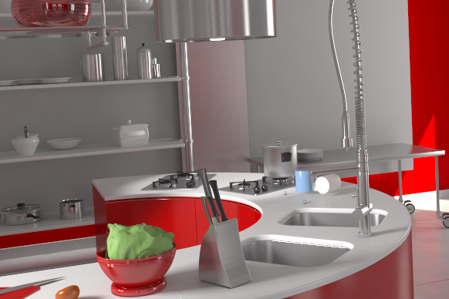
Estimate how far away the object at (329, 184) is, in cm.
318.9
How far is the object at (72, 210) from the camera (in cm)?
519.9
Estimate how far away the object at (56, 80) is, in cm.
501.7
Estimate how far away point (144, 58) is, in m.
5.170
